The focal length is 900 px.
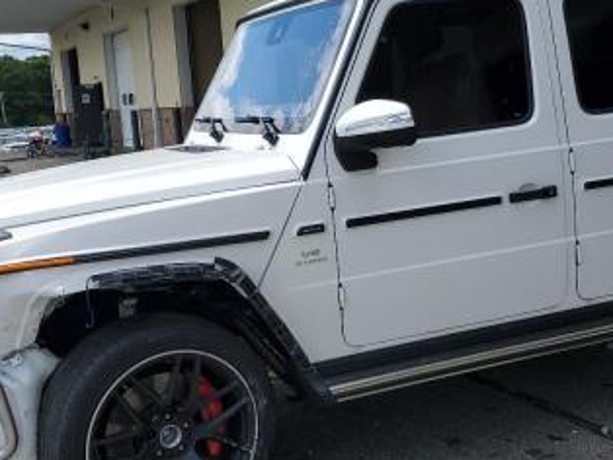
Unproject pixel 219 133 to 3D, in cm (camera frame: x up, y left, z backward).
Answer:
(44, 40, -419)

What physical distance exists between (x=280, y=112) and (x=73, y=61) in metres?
34.3

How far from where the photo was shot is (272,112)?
3870 mm

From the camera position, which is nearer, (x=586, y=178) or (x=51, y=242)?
(x=51, y=242)

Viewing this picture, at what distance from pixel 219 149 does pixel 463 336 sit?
1365 mm

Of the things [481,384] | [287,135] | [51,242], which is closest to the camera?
[51,242]

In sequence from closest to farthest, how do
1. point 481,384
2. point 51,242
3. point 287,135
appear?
1. point 51,242
2. point 287,135
3. point 481,384

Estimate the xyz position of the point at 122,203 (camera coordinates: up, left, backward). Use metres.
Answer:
(0.09, 0.65, -3.20)

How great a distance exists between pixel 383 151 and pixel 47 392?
1.51 meters

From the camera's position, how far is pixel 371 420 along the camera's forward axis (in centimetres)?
435

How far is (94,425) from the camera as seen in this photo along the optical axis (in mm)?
3080

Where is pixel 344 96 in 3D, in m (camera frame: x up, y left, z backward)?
(0.51, -0.15, -3.46)

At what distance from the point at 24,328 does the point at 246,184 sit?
0.92 meters

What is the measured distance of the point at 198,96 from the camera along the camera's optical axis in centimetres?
2197

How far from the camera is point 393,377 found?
3472 millimetres

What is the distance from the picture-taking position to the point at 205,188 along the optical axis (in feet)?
10.8

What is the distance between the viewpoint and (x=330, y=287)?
11.3 feet

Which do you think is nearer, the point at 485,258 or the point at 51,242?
the point at 51,242

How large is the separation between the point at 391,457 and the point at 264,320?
1029mm

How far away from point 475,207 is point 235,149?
1067 mm

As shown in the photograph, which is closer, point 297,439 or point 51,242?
point 51,242

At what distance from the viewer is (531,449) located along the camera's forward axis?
3827 millimetres

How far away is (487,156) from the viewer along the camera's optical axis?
143 inches
